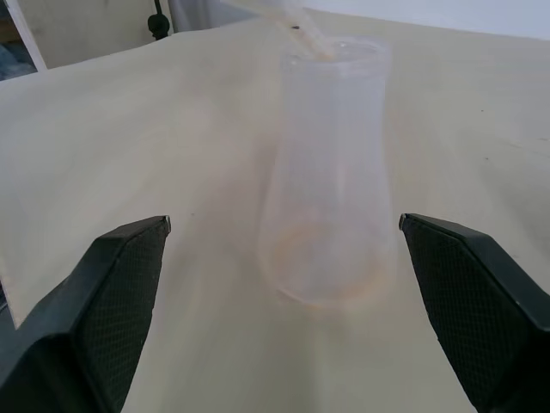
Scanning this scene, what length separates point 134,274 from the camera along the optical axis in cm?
7.4

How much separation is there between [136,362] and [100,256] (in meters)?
0.03

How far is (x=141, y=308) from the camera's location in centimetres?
7.8

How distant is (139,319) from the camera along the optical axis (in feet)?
0.25

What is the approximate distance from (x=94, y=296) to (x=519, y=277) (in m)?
0.08

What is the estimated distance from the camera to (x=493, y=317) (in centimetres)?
6.3

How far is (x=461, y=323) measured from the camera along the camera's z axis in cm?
7.2

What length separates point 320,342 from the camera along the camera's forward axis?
0.547 ft

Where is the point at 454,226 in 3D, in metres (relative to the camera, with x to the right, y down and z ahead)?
(0.045, 0.005, 0.082)

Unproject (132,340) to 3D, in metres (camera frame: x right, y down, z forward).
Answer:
(-0.030, 0.029, 0.073)

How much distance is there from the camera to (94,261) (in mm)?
69

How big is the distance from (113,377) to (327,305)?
0.435ft

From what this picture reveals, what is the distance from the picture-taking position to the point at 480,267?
0.07 meters

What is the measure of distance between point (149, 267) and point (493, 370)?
77 mm

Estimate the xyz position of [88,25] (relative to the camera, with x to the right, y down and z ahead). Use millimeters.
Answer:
(-500, -500, 927)

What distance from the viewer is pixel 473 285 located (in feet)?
0.22

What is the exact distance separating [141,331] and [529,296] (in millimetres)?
79

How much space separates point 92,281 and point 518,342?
7.6cm
